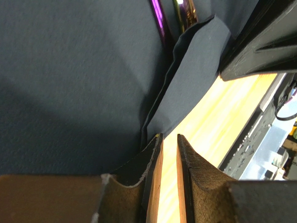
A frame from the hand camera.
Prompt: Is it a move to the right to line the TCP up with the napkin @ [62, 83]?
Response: no

